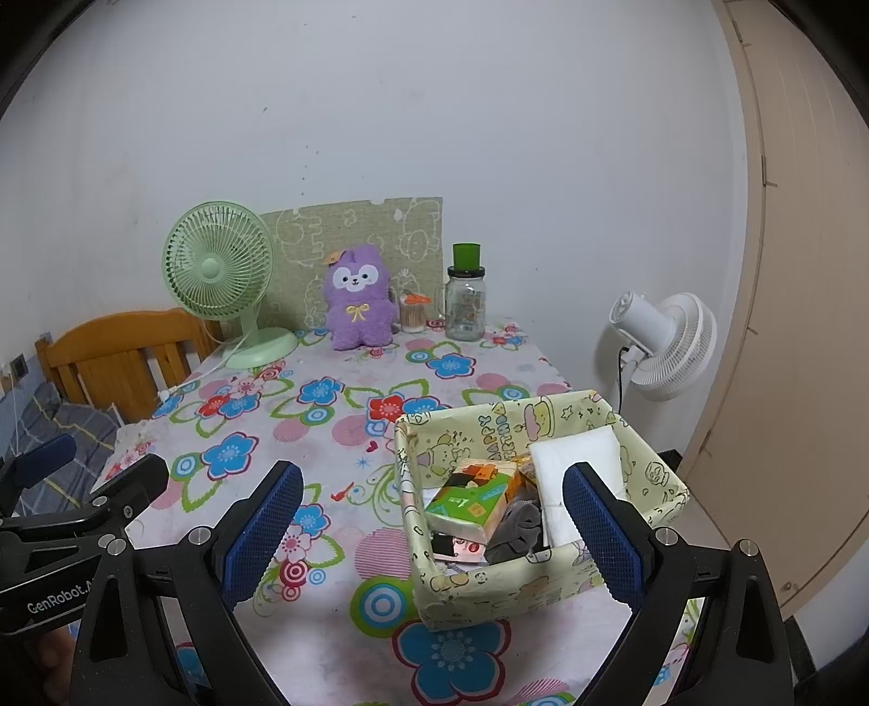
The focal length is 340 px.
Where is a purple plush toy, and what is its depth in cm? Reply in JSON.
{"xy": [360, 315], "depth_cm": 62.4}
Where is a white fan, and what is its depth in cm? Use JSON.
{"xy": [674, 336], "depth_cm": 63.6}
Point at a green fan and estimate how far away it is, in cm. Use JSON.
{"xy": [218, 258], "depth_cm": 44.9}
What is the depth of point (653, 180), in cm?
65.0
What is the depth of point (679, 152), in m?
0.603
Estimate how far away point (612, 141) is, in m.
0.603
